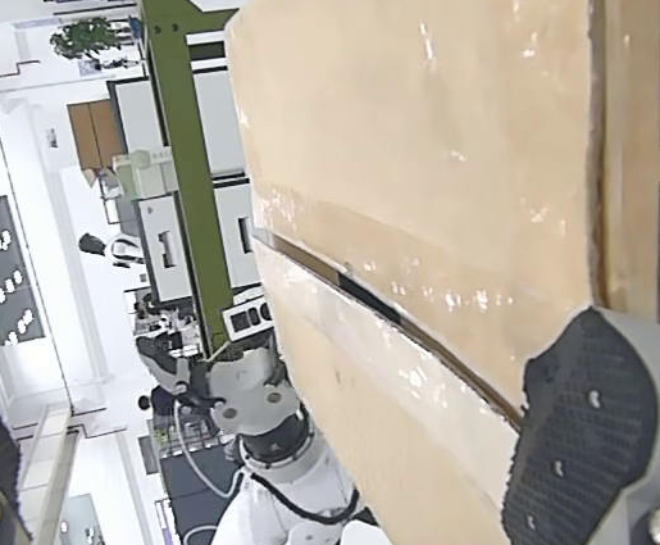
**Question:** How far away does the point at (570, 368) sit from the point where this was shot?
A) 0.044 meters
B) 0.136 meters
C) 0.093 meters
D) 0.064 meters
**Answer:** C

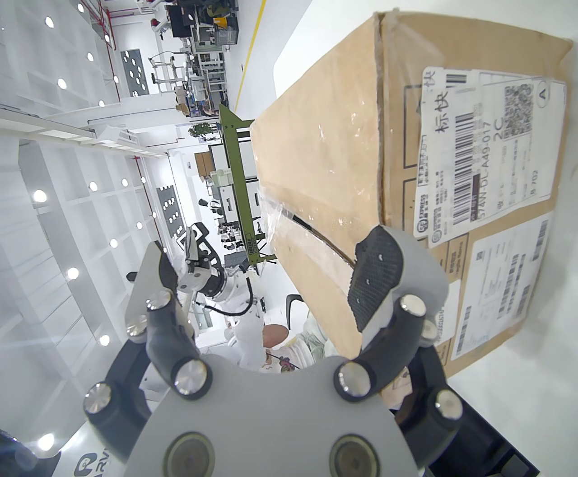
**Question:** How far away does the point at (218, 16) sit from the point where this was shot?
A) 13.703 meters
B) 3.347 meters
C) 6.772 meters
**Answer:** B

